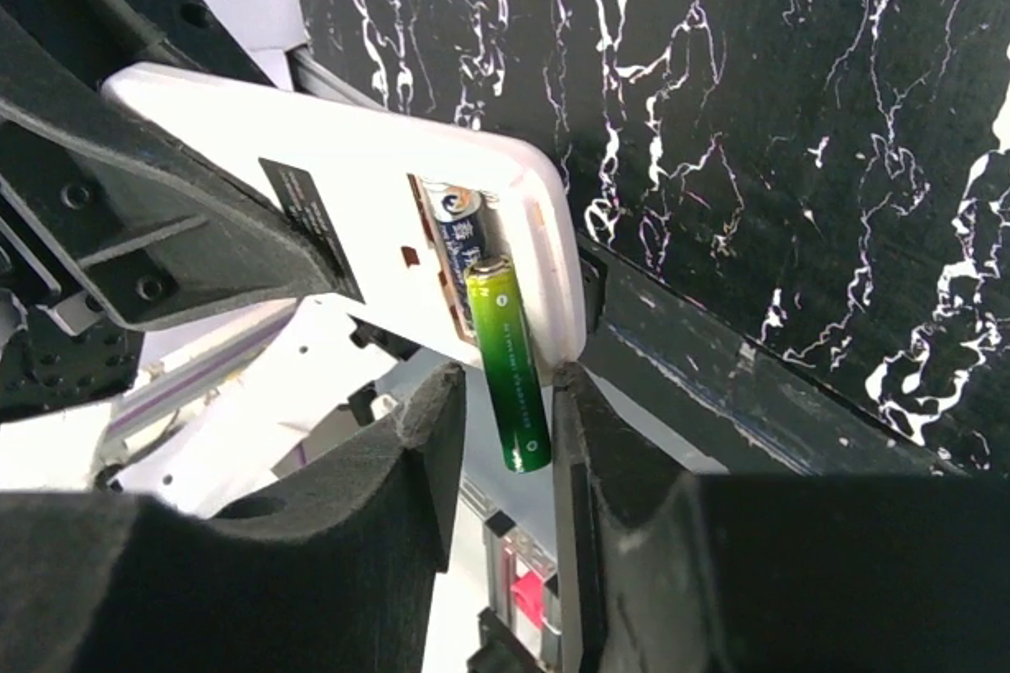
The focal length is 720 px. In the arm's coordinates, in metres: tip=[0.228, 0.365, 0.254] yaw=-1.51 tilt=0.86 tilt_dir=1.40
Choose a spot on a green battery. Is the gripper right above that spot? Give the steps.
Green battery: at (494, 287)
Going straight down, the gripper lands at: (977, 75)
Offset right in the picture ~ 0.002 m
Offset up in the picture ~ 0.028 m (as if seen from straight overhead; perspective puts the point's pixel below the landing spot)
Picture right, in the arm's axes = (cos(yaw), sin(yaw)) = (cos(-1.51), sin(-1.51)) = (0.061, -0.998)
Picture up, in the arm's axes = (-sin(yaw), cos(yaw)) = (0.998, 0.061)
Move = offset right * picture right + offset up * picture up = 0.002 * (0.061, -0.998) + 0.028 * (0.998, 0.061) = (0.028, 0.000) m
Goal = tip + move = (0.228, 0.365) + (0.028, 0.000) = (0.256, 0.365) m
Distance to move = sqrt(0.028**2 + 0.000**2) = 0.028 m
Lined up (within 0.02 m)? 0.028 >= 0.02, so no
